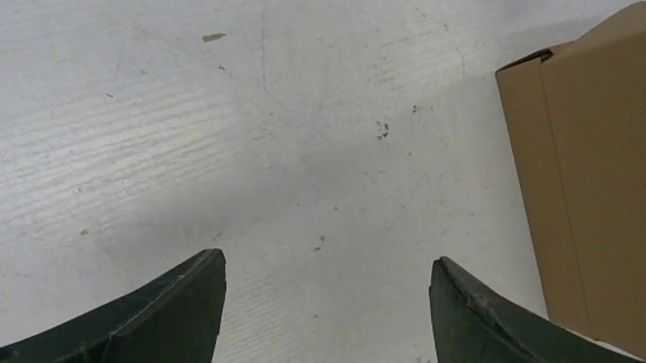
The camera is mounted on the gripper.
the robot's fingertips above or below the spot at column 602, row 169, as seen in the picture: Below.
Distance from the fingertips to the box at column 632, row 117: 18.6 centimetres.
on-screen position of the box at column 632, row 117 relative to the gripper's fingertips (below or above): Above.
